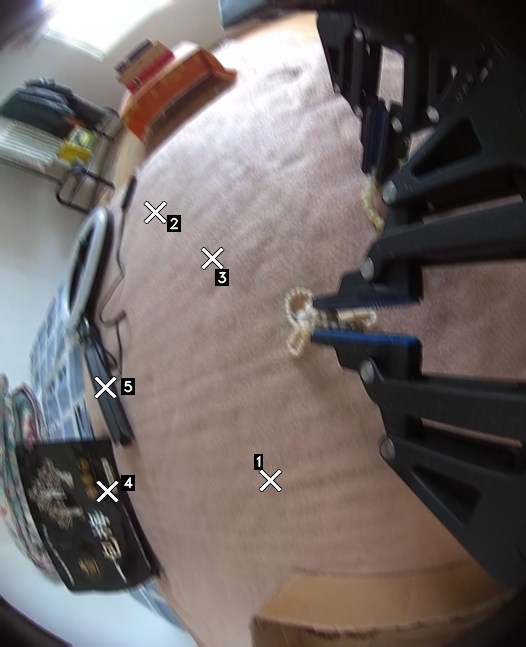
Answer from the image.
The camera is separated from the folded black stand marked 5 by 26.9 cm.
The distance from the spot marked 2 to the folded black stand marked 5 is 23.7 cm.
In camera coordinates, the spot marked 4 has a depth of 23.0 cm.
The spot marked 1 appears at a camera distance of 15.5 cm.
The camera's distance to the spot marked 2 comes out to 29.0 cm.
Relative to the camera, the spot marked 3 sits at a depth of 21.4 cm.
